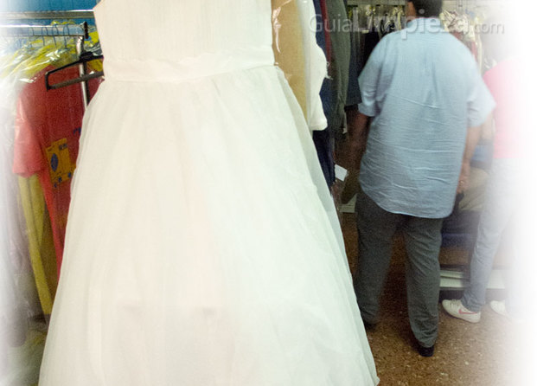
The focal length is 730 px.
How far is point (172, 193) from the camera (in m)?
2.255
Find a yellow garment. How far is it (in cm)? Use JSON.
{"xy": [31, 185], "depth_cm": 268.8}
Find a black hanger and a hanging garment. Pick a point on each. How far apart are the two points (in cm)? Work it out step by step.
Black hanger: at (78, 80), depth ≈ 264.4 cm
Hanging garment: at (49, 144), depth ≈ 270.7 cm
Difference in the image plane ≈ 25.7 cm
Depth difference = 270.7 - 264.4 = 6.3 cm
Total distance = √(difference in the image plane² + depth difference²) = √(25.7² + 6.3²) = 26.5 cm
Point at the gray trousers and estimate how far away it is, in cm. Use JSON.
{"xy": [416, 265], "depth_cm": 335.8}
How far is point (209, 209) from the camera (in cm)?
222.4
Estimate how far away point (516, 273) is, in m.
3.588
